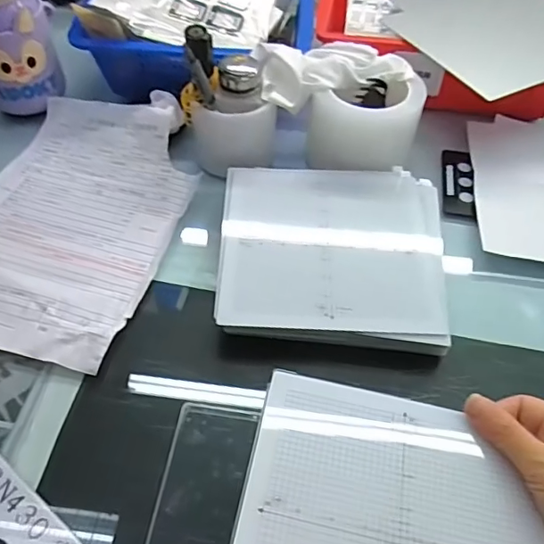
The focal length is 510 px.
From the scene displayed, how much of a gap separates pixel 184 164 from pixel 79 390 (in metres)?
0.281

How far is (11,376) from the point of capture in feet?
1.304

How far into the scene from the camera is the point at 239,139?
0.518m

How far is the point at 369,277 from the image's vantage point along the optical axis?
426 mm

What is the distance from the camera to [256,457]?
308mm

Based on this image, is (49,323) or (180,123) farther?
(180,123)

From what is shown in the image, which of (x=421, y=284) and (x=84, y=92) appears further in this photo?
(x=84, y=92)

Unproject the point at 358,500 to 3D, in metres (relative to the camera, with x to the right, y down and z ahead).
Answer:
(0.050, 0.134, 0.299)

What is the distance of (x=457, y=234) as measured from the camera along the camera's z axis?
51.3 centimetres

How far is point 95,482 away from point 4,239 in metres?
0.255

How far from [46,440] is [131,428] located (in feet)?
0.197

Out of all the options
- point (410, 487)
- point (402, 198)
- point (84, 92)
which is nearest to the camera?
point (410, 487)

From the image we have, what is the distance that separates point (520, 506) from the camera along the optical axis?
0.301 metres

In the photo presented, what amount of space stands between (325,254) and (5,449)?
0.286 metres

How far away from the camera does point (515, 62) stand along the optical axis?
67.7 cm

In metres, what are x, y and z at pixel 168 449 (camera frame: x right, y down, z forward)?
(-0.074, 0.126, 0.363)

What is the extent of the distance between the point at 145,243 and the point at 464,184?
0.334 metres

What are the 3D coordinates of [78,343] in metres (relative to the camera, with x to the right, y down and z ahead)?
(-0.153, 0.057, 0.405)

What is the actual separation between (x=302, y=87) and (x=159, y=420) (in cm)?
33.8

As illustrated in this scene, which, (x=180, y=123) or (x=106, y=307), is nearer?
(x=106, y=307)

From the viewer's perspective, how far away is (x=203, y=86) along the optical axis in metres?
0.478

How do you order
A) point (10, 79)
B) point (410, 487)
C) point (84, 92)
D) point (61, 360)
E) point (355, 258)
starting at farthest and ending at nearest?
point (84, 92)
point (10, 79)
point (355, 258)
point (61, 360)
point (410, 487)

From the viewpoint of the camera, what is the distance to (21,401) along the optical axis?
0.386 metres
